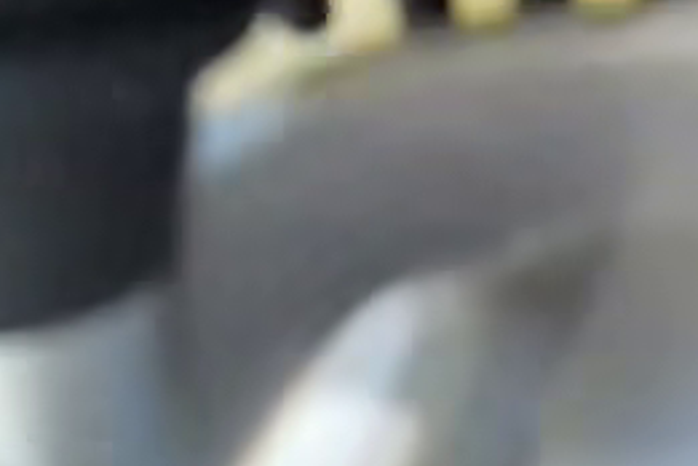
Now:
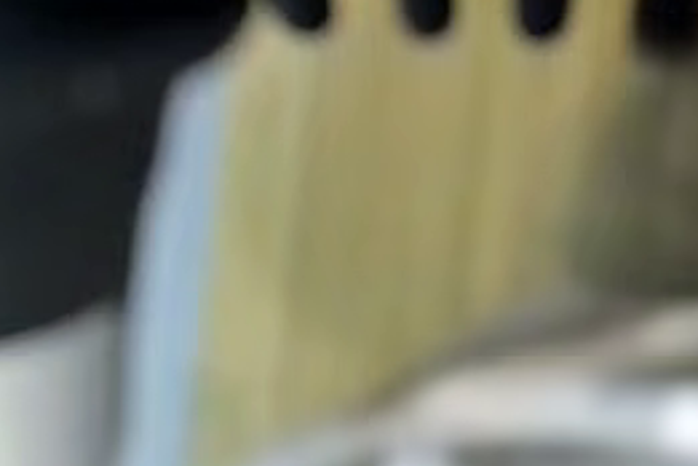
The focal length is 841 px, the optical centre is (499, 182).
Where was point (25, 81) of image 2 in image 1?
on the gripper
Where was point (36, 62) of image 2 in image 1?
on the gripper
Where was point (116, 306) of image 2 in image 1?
on the gripper
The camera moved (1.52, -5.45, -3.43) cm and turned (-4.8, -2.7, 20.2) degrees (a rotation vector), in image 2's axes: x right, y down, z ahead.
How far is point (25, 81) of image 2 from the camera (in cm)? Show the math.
Same point in image 1: it moves with the camera, so can't triangulate
Depth ≈ 6.7 cm
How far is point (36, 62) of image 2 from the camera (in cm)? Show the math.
Same point in image 1: it moves with the camera, so can't triangulate
Depth ≈ 6.6 cm
